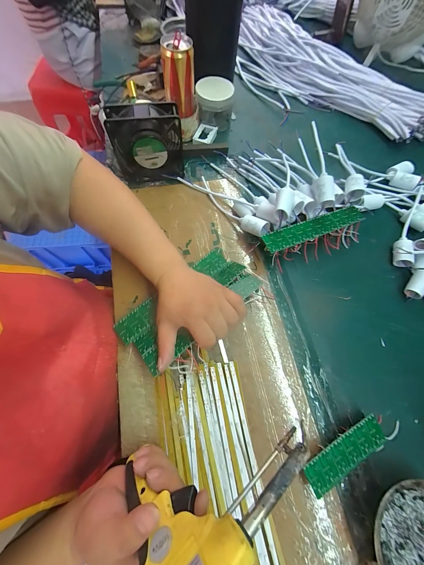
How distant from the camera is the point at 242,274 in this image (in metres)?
0.346

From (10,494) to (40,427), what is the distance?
47mm

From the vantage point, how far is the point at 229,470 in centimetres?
26.5

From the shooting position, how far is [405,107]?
48.0 cm

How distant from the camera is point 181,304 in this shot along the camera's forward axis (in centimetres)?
27.2

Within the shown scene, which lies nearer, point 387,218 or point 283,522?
point 283,522

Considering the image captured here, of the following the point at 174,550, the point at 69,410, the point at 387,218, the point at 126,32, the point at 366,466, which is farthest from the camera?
the point at 126,32

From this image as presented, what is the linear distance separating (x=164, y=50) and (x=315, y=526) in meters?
0.715

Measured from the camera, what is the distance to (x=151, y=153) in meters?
0.385

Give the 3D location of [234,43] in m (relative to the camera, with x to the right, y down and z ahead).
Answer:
(0.053, -0.559, 0.499)

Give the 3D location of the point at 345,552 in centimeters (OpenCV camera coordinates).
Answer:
(15.6, 31.7, 24.9)

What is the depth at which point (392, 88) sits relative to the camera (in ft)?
1.610

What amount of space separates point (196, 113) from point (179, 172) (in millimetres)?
134

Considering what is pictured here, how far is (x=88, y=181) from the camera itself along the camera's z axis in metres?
0.281

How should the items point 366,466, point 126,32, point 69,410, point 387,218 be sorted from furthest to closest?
point 126,32 → point 387,218 → point 366,466 → point 69,410

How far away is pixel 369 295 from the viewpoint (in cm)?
36.9

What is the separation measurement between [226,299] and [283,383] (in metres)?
0.153

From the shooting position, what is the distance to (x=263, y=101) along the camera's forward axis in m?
0.545

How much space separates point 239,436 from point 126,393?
0.541 ft

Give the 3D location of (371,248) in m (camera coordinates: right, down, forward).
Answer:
(0.301, -0.064, 0.401)

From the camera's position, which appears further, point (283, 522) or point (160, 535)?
point (283, 522)

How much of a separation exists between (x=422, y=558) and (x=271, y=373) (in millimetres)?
249

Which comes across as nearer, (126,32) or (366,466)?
(366,466)
